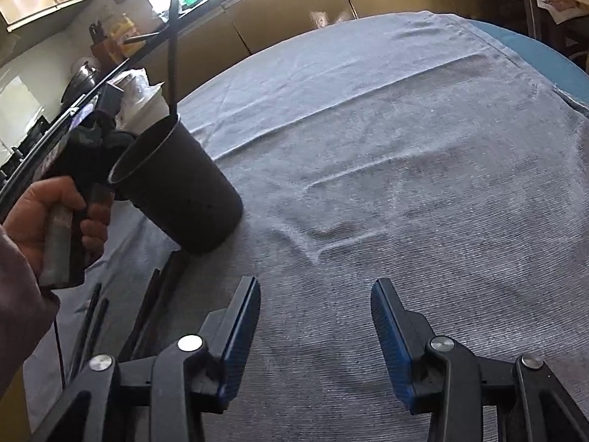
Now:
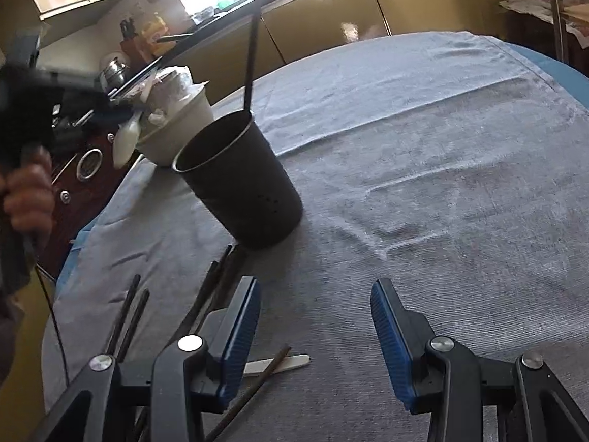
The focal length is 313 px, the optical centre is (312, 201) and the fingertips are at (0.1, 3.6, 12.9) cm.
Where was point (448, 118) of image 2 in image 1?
[398, 102]
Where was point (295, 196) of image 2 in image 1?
[234, 196]
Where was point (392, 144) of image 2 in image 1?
[336, 135]
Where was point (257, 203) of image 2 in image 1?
[190, 208]
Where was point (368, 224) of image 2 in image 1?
[303, 224]
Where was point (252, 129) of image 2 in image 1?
[179, 133]
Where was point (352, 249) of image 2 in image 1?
[286, 252]
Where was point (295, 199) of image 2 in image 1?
[233, 200]
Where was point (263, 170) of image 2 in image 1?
[197, 173]
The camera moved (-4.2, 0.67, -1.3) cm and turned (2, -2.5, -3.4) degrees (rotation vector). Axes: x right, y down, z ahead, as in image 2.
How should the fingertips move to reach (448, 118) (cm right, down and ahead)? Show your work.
In image 1: (398, 102)
Lens distortion: too large to triangulate
Depth by eye ≈ 29.8 cm
Right of the camera ≈ 14.3 cm
Down from the camera ≈ -8.7 cm
From the fingertips = (right, down, depth) − fingertips = (14.3, -8.7, 29.8) − (0.1, 3.6, 12.9) = (14.2, -12.3, 16.9) cm
Would the fingertips close on that exact spot? no
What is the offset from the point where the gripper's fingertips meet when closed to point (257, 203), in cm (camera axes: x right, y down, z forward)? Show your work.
In image 1: (190, 208)
Lens distortion: too large to triangulate
Depth by eye ≈ 25.0 cm
Right of the camera = (x − centre x) × depth / focal length = (257 − 312) × 25.0 / 313 = -4.4 cm
Down from the camera = (y − centre y) × depth / focal length = (203 − 201) × 25.0 / 313 = 0.2 cm
From the fingertips = (right, down, depth) − fingertips = (-4.4, 0.2, 25.0) − (0.1, 3.6, 12.9) = (-4.5, -3.4, 12.1) cm
Would the fingertips close on that exact spot? no
